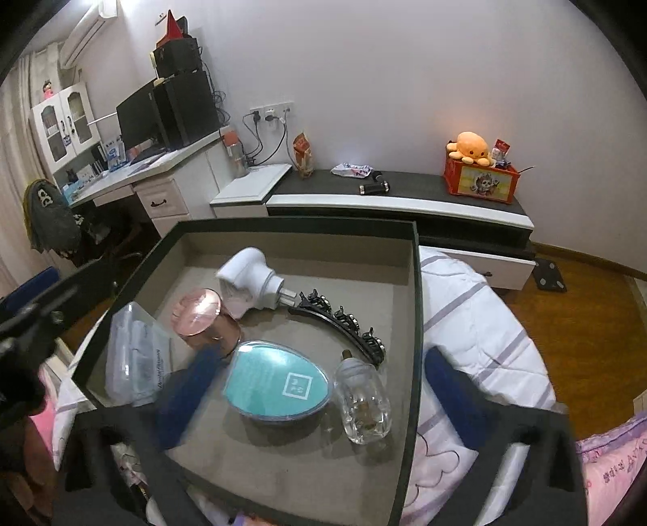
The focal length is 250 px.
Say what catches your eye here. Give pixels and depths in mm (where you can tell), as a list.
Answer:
- black hair clip [340, 320]: 200 mm
- dark-rimmed shallow box [417, 308]: 157 mm
- small glass bottle [364, 399]
- clear flat case [134, 360]
- teal egg-shaped case [279, 384]: 146 mm
- white plug adapter [249, 273]: 205 mm

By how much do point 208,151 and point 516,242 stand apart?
4.823 ft

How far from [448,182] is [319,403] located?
1134 millimetres

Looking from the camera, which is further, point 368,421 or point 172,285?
point 172,285

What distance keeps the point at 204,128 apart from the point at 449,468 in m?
1.397

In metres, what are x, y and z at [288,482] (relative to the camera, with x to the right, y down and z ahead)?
(-0.020, 0.137, 0.125)

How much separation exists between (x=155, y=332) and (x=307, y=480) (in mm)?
177

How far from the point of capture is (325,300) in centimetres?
21.2

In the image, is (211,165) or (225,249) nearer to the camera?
(225,249)

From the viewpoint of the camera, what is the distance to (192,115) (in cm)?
89.0

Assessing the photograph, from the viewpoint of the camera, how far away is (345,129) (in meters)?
1.043

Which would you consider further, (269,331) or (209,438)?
(269,331)

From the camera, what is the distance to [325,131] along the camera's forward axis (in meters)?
1.076

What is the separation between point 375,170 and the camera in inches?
45.52

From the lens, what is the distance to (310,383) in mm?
145

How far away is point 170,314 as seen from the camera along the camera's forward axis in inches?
9.55

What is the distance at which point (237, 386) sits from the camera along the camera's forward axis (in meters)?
0.146

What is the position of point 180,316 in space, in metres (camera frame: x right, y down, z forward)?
(-0.108, 0.030, 0.172)
